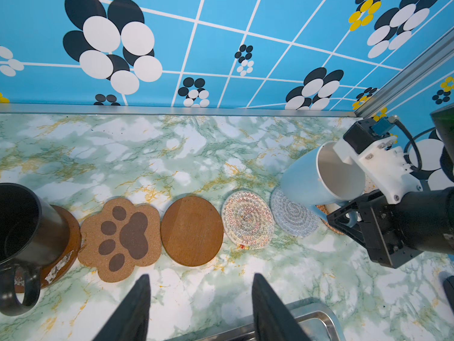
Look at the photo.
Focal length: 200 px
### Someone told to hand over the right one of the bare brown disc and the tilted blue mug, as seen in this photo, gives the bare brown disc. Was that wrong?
yes

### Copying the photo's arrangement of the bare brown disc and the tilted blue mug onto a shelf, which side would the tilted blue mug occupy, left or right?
right

